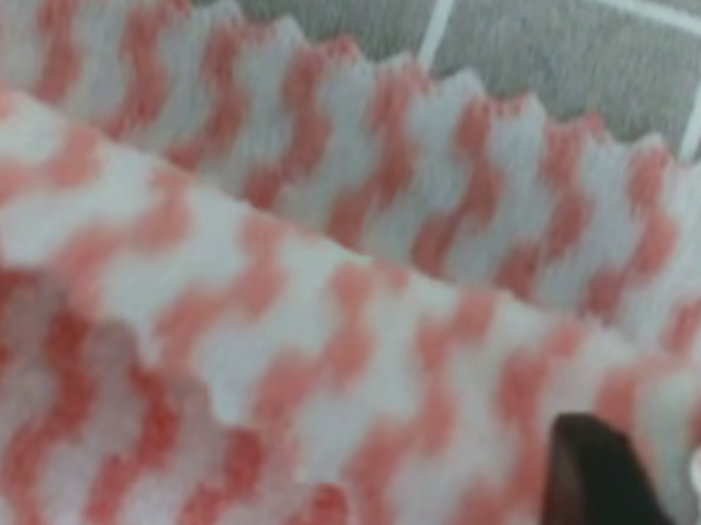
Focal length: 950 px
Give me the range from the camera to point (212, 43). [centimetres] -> 17.0 centimetres.
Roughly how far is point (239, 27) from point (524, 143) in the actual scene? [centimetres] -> 5.4 centimetres.
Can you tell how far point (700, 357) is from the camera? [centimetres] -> 16.3 centimetres.
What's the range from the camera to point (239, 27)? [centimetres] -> 17.0 centimetres.
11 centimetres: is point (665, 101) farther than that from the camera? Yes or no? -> Yes.
